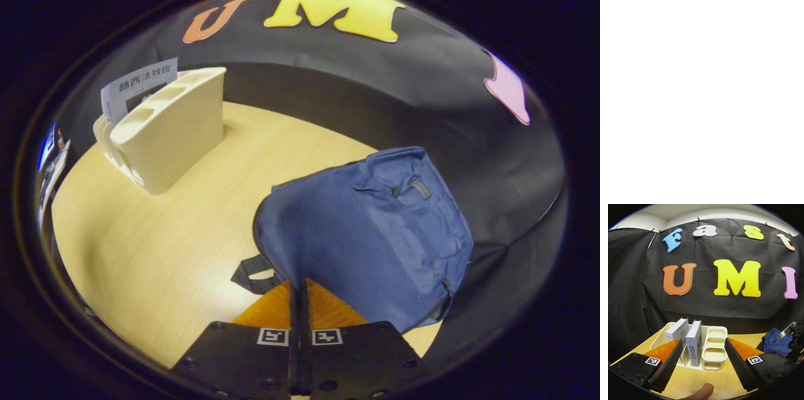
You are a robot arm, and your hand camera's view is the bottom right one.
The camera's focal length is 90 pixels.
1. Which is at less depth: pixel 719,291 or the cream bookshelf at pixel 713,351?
I'd say the cream bookshelf at pixel 713,351.
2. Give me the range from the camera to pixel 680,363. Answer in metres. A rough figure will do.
The camera is 0.28 m from pixel 680,363.
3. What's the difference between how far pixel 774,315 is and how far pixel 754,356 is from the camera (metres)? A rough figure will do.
Around 0.42 m deeper.
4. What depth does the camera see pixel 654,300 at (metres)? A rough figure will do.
Its depth is about 0.65 m.
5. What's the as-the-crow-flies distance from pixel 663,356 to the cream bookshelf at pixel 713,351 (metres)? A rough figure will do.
That's roughly 0.25 m.
